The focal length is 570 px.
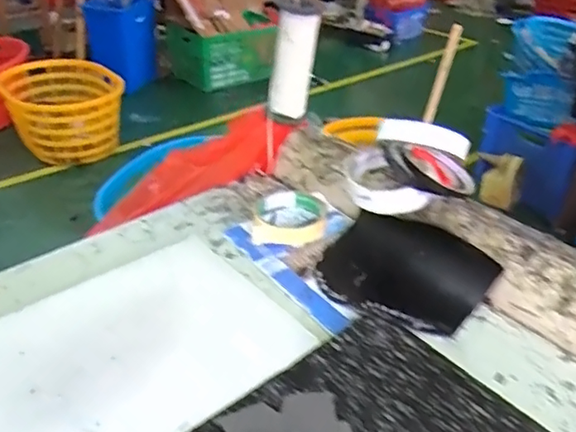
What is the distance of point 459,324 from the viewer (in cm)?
54.5

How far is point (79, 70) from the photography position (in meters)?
2.38

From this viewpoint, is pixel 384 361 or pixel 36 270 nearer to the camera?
pixel 384 361

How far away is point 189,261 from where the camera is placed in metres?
0.58

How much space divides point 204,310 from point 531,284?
1.019 feet

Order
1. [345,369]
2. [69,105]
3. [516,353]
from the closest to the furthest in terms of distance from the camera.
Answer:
[345,369], [516,353], [69,105]

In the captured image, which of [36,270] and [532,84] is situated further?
[532,84]

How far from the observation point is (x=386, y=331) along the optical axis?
1.640ft

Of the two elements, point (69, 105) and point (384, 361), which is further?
point (69, 105)

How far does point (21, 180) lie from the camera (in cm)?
233.7

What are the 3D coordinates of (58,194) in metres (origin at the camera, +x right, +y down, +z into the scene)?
(-0.861, -0.079, 2.132)

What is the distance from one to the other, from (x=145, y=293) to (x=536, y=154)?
1.85 metres

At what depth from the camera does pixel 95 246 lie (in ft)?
2.07

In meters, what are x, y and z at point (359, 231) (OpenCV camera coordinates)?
(0.080, 0.017, 0.632)

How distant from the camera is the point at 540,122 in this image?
2052 millimetres

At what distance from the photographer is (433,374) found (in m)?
0.46

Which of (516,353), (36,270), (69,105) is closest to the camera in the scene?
(516,353)

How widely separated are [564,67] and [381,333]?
1612mm

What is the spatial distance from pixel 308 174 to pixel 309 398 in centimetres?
34.2

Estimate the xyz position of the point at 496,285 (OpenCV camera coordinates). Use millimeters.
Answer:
(209, 70, 569)

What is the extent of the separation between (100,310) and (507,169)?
193.1 cm

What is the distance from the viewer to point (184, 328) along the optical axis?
20.34 inches

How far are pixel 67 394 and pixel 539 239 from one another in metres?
0.42
